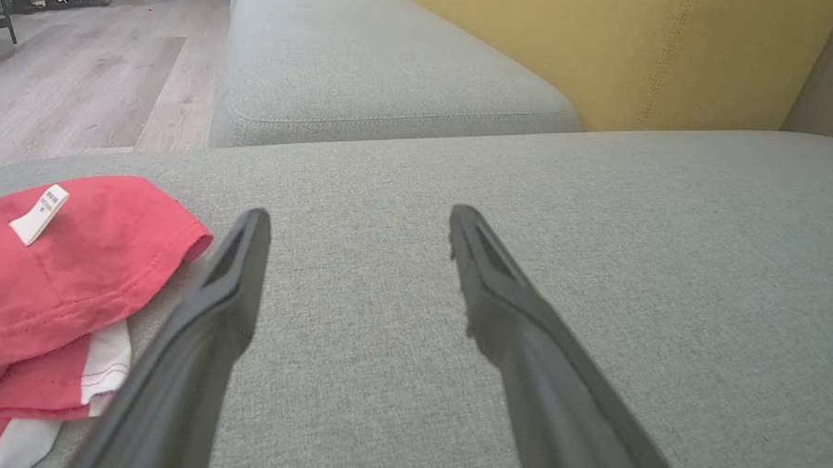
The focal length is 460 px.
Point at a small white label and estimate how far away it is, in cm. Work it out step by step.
Pixel: (31, 223)
Edge pixels: (18, 234), (66, 191)
Apparent span = √((66 − 18)² + (234 − 191)²) = 64 px
True span ≈ 3.1 cm
Distance = focal length × true span ÷ apparent span = 460 × 3.1 ÷ 64 = 22.3 cm
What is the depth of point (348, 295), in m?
0.266
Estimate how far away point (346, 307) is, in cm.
25.9
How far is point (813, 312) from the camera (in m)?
0.267
